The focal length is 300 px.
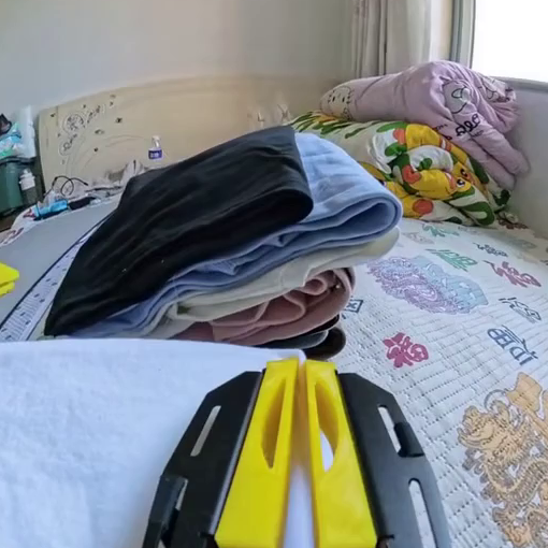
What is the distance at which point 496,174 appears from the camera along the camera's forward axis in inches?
47.31

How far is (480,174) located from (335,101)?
0.906 m

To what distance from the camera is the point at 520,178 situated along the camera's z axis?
1.190m

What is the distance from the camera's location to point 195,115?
241.0 cm

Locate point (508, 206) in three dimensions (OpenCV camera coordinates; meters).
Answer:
(1.143, -0.426, 1.268)

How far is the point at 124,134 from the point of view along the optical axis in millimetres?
2263

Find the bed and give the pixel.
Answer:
(534, 406)

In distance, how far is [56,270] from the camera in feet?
2.540

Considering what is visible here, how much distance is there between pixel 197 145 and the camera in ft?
8.136

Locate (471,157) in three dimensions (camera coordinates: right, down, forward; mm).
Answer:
(836, -579, 1170)

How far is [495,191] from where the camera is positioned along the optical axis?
4.044ft

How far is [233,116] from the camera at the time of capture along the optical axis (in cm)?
250.7
